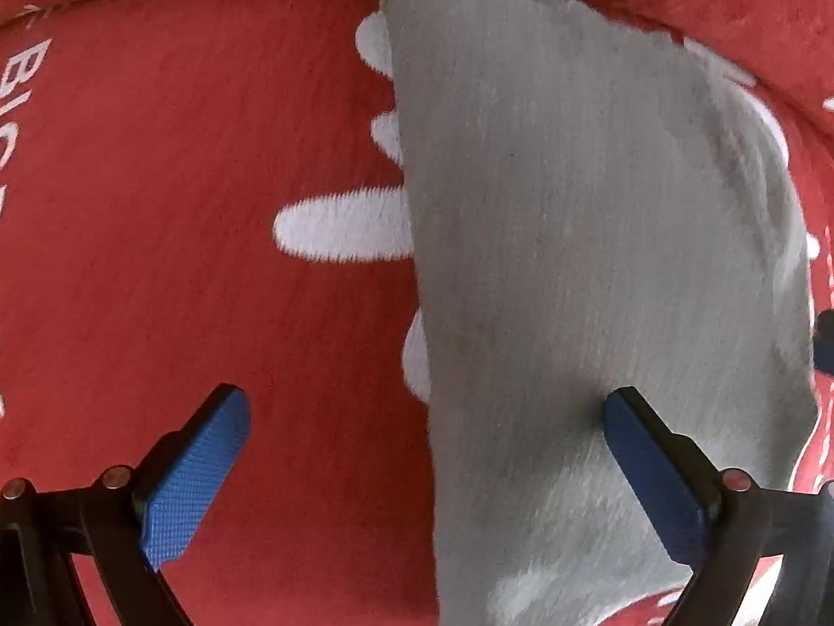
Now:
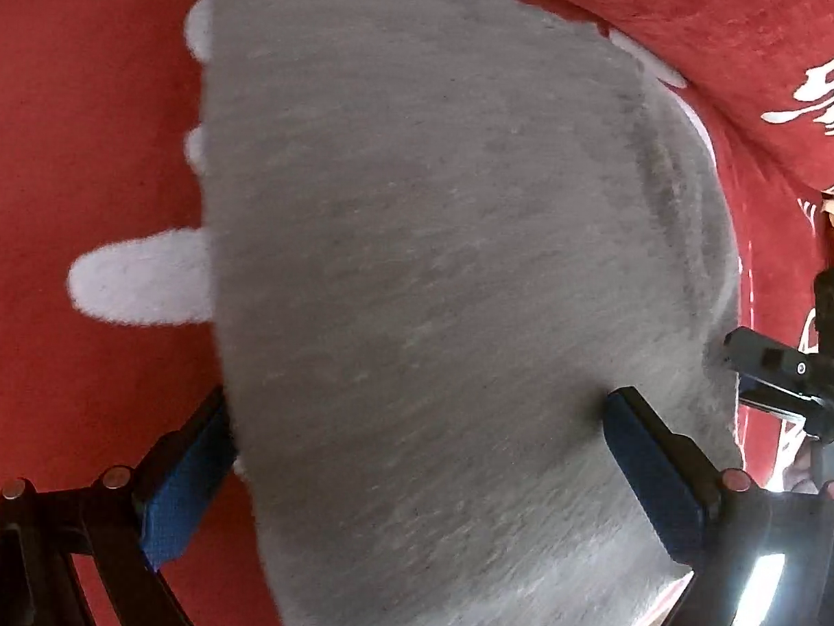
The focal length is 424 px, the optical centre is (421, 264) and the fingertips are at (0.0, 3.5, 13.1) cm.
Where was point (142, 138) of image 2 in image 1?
[330, 122]
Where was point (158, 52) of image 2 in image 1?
[336, 58]
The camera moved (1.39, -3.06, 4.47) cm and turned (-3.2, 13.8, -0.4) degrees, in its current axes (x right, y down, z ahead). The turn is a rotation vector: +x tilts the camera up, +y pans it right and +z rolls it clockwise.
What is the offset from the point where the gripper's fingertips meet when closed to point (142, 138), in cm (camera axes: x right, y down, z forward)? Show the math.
Match in image 1: (330, 122)
Lens distortion: too large to triangulate
Estimated depth: about 11.5 cm
Right of the camera: about -9.3 cm
Down from the camera: about -4.2 cm
Offset = (right, down, depth) - fingertips = (-9.3, -4.2, 11.5) - (0.0, 3.5, 13.1) = (-9.3, -7.7, -1.6) cm
Is that point where the fingertips would close? no
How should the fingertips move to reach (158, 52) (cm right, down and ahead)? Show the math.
Match in image 1: (336, 58)
Lens distortion: too large to triangulate
Estimated depth: about 11.7 cm
Right of the camera: about -9.5 cm
Down from the camera: about -7.6 cm
Offset = (right, down, depth) - fingertips = (-9.5, -7.6, 11.7) - (0.0, 3.5, 13.1) = (-9.5, -11.1, -1.4) cm
Is that point where the fingertips would close? no
